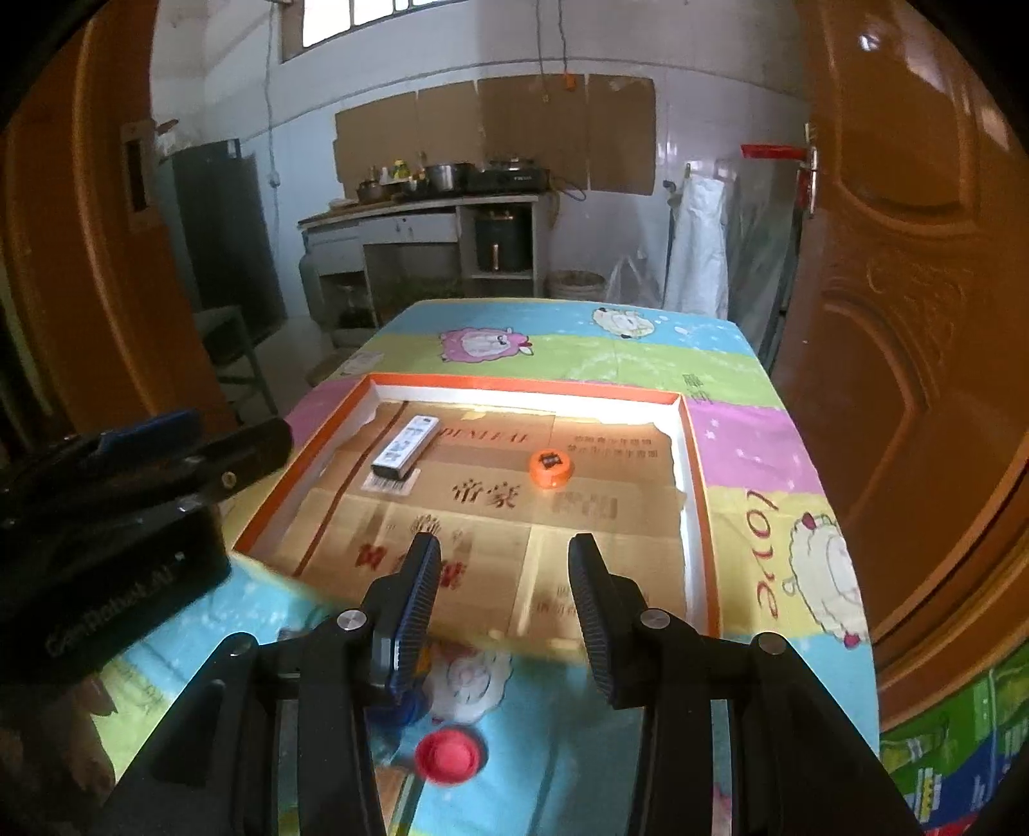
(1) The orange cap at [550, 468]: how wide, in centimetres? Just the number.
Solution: 3.0
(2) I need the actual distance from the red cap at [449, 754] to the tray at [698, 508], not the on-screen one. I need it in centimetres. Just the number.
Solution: 20.6
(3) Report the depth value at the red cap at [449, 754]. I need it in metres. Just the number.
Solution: 0.146
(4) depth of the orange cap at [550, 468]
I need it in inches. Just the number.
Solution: 10.9
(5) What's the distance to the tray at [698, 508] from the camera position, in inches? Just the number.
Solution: 9.3
